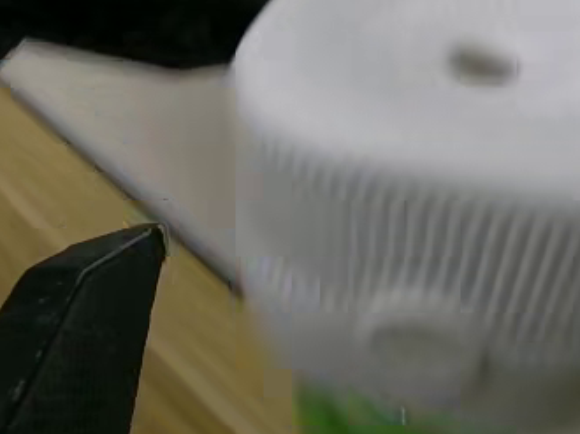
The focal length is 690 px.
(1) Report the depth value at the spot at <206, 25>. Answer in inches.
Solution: 4.4 in
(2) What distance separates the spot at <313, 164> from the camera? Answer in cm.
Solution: 6.9 cm
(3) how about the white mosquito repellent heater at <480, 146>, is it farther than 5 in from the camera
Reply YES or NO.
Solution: NO
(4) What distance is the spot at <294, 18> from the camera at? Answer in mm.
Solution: 84 mm
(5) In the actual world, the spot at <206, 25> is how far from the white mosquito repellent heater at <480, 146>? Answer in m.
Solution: 0.061 m
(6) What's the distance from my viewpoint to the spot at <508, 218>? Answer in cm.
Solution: 6.5 cm
